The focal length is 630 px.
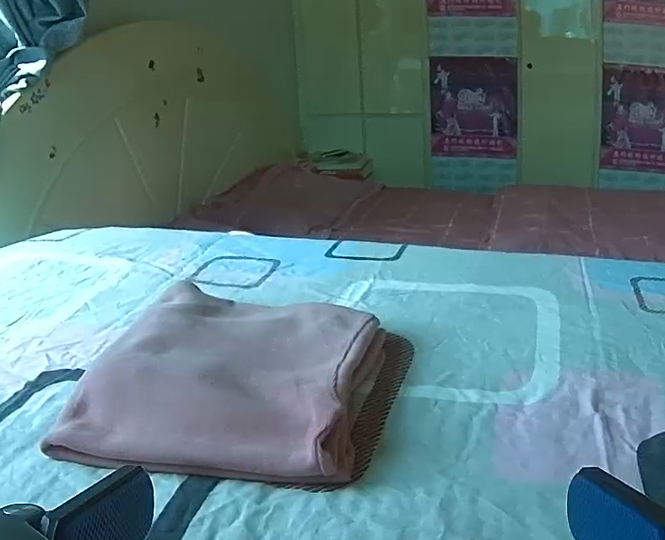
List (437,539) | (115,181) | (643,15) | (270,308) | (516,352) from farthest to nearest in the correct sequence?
(643,15), (115,181), (270,308), (516,352), (437,539)

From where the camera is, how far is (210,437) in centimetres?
45.0

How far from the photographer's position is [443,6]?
251.4 cm

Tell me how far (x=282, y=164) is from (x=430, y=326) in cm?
195.9

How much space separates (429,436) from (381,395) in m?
0.073

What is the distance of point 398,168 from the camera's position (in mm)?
2830

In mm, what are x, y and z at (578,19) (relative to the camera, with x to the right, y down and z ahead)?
(1008, -1065, 2352)

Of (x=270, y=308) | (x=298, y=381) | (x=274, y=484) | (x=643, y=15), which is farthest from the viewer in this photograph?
(x=643, y=15)

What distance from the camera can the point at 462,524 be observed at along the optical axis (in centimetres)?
37.9

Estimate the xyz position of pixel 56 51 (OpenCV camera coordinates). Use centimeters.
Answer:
(-61.7, -49.6, 125.6)

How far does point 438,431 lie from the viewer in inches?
18.96

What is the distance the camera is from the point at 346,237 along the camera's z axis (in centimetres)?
185.1

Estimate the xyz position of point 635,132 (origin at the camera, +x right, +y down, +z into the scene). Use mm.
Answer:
(1282, -612, 2439)

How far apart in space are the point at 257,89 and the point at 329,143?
23.43 inches

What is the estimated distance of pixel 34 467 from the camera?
0.446 metres

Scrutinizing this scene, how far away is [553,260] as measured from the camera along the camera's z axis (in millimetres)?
804

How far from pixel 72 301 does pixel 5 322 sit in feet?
0.305

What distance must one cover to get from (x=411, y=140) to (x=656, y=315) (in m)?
2.223

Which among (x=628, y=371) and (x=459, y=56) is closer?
(x=628, y=371)

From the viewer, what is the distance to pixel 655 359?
554mm

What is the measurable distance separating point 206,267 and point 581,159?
2.157m

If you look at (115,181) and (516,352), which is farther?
(115,181)

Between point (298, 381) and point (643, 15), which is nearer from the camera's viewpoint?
point (298, 381)
